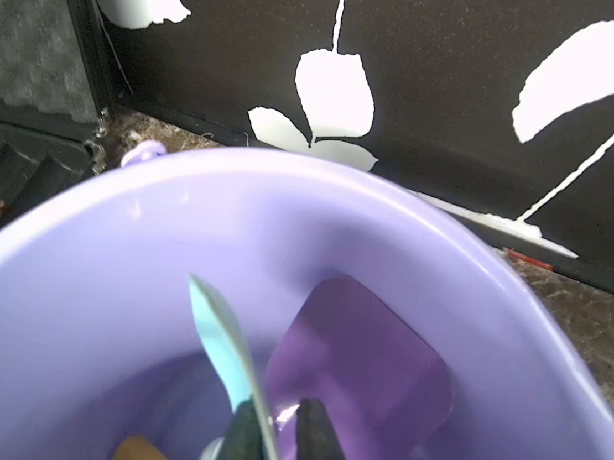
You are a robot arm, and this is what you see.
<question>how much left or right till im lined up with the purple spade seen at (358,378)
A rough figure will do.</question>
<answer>right by 4 centimeters</answer>
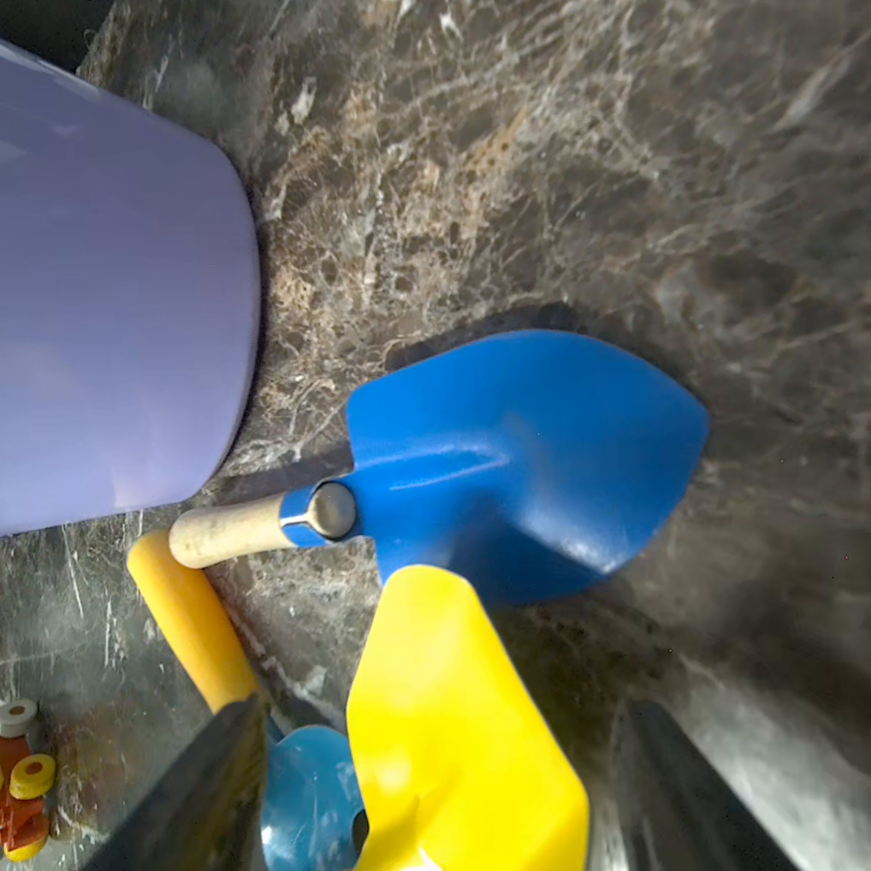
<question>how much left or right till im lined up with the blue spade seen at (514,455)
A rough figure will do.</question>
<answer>right by 2 centimeters</answer>
